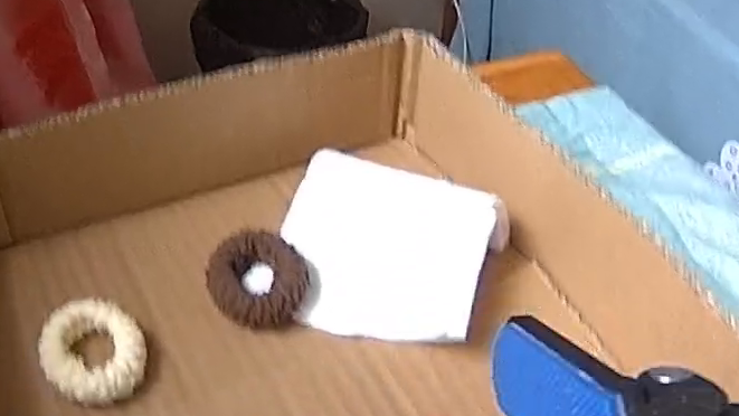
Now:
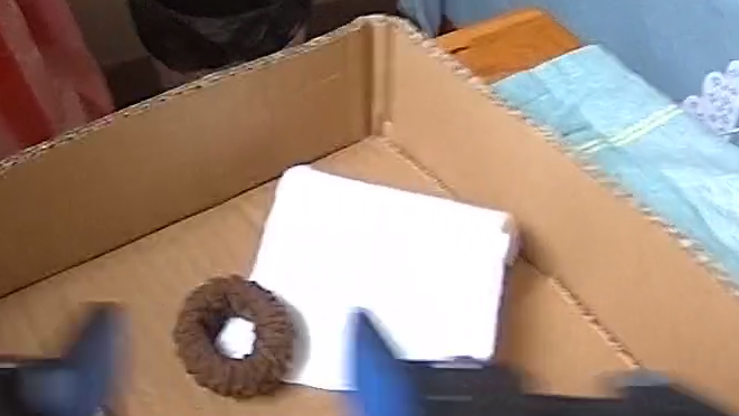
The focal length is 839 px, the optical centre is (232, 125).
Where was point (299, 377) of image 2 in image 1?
[307, 317]
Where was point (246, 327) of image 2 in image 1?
[268, 271]
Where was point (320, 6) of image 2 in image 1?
hidden
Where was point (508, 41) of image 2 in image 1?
[529, 77]
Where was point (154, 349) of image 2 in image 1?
[187, 282]
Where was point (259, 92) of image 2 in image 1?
[302, 83]
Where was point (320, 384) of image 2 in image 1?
[325, 327]
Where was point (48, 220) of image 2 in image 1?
[110, 169]
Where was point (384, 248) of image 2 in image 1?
[391, 219]
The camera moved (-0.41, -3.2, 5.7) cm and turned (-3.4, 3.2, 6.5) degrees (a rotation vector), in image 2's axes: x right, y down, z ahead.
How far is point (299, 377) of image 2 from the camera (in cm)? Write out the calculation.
Same point in image 1: (307, 317)
Lens distortion: too large to triangulate
Depth by eye ≈ 28.4 cm
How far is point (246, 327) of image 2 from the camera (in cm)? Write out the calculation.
Same point in image 1: (268, 271)
Lens distortion: small
Without the rotation = (268, 271) rotated by (3.4, -3.2, -6.5) degrees = (234, 218)
Disparity in y = 218 − 327 = -109 px
Pixels from centre = 218 − 125 = 93 px
Depth = (focal length × move down − pixels from centre × move ahead) ÷ disparity = (839 × (-3.2) − 93 × 5.7) ÷ (-109) = (-2684.8 − 530.1) ÷ (-109) = -3214.9 ÷ (-109) = 29.5 cm
